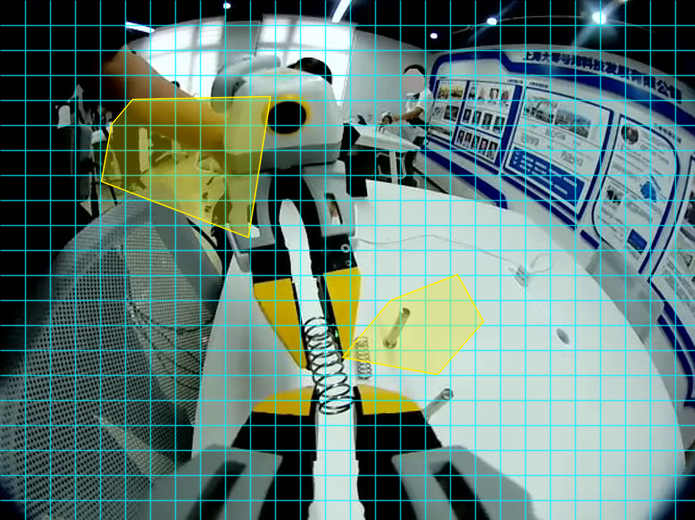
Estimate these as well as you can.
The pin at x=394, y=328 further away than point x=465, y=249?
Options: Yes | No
No
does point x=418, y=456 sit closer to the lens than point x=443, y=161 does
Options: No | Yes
Yes
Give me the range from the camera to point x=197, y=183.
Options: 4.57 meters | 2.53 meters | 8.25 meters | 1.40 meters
2.53 meters
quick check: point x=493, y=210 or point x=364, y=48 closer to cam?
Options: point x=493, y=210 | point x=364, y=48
point x=493, y=210
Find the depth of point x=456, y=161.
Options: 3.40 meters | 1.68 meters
3.40 meters
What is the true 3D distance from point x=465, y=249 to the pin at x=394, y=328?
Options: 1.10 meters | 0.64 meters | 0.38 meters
0.38 meters
